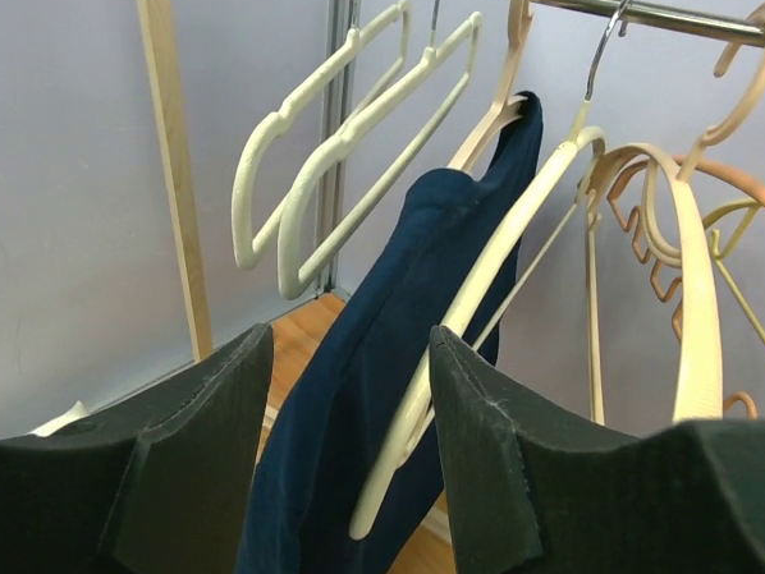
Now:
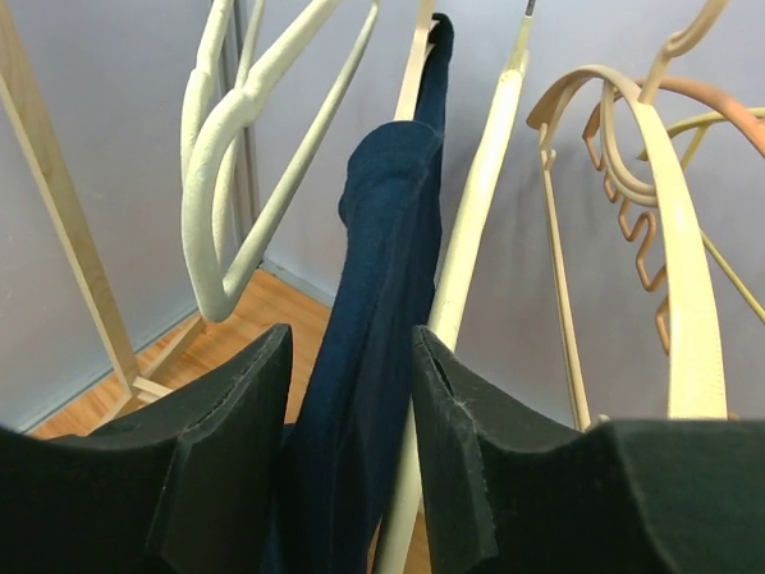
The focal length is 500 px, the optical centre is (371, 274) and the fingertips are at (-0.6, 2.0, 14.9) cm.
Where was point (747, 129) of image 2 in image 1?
out of view
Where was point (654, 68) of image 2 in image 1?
[691, 153]
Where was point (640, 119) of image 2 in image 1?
[675, 193]
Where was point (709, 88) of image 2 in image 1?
[747, 177]
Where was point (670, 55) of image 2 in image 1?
[706, 144]
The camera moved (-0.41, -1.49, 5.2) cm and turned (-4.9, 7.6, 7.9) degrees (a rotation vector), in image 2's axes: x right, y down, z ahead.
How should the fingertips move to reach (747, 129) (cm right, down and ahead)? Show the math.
In image 1: out of view, so can't triangulate
Estimated depth ≈ 22.5 cm
Right of the camera ≈ 17.2 cm
Down from the camera ≈ -6.6 cm
Offset = (right, down, depth) − fingertips = (17.2, -6.6, 22.5) − (-0.6, 2.0, 14.9) = (17.8, -8.6, 7.6) cm
Between the fingers? no
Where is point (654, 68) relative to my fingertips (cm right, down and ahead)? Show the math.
In image 1: (691, 153)
Lens distortion: small
Without the rotation = (691, 153) rotated by (4.9, -7.6, -7.9) degrees = (591, 80)
Disparity in x = 591 − 654 = -63 px
Pixels from centre = 591 − 371 = 220 px
Depth = (focal length × move right − pixels from centre × move ahead) ÷ disparity = (500 × (-0.41) − 220 × 5.2) ÷ (-63) = (-205 − 1144) ÷ (-63) = -1349 ÷ (-63) = 21.4 cm
Right of the camera ≈ 12.4 cm
Down from the camera ≈ -8.9 cm
Offset = (right, down, depth) − fingertips = (12.4, -8.9, 21.4) − (-0.6, 2.0, 14.9) = (13.0, -10.9, 6.5) cm
Between the fingers? no
